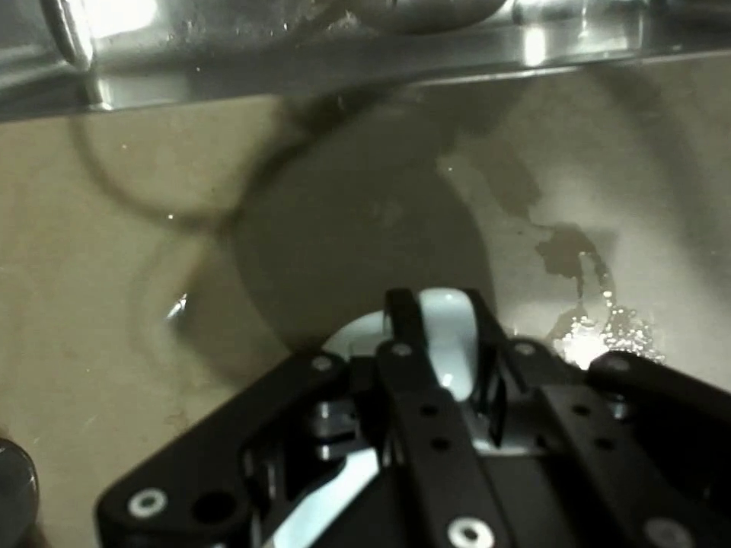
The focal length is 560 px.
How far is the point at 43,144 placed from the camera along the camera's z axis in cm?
20.7

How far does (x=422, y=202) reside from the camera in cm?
19.9

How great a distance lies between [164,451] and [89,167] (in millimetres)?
153

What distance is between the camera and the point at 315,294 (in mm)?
221

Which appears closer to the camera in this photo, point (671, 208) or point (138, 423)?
point (671, 208)

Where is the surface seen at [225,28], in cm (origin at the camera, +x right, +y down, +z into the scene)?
(-9.0, -15.8, 35.5)

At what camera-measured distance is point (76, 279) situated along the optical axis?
0.763 feet

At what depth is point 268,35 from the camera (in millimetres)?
353

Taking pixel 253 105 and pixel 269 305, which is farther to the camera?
pixel 269 305

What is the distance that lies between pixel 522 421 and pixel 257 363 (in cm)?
14.7

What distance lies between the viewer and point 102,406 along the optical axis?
0.870 ft

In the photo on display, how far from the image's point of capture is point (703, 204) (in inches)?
7.38

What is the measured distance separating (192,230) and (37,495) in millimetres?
200

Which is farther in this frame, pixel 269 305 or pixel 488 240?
pixel 269 305

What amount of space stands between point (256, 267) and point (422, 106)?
0.287 ft

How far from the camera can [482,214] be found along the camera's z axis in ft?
0.649

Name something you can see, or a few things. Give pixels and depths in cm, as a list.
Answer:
- white mug (451, 343): 14.5 cm

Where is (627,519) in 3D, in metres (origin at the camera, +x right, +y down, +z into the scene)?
(0.034, 0.032, 0.074)
